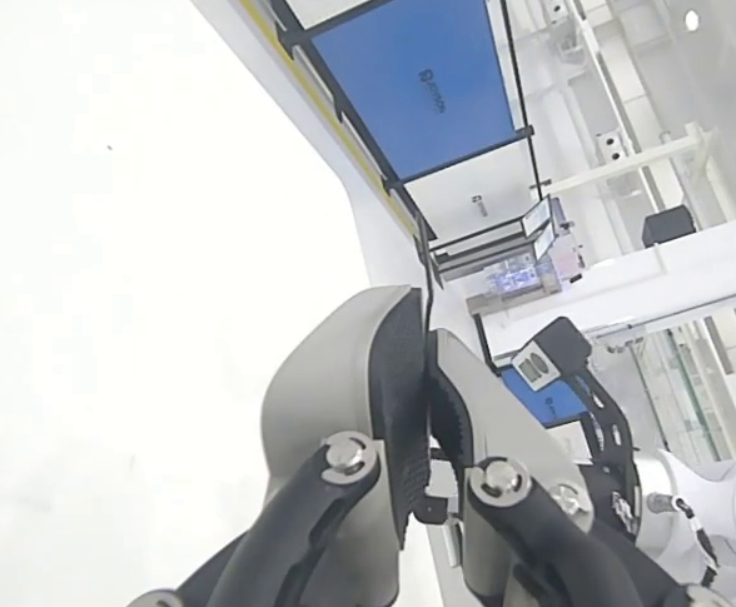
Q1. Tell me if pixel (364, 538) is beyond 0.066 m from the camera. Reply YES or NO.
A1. YES

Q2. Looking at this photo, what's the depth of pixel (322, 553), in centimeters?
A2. 8.3 cm

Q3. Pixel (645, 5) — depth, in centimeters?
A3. 478.3 cm

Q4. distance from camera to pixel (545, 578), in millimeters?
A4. 73 mm

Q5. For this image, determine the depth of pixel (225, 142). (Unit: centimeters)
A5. 48.7 cm

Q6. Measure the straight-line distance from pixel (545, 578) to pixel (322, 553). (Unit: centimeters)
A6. 3.2 cm

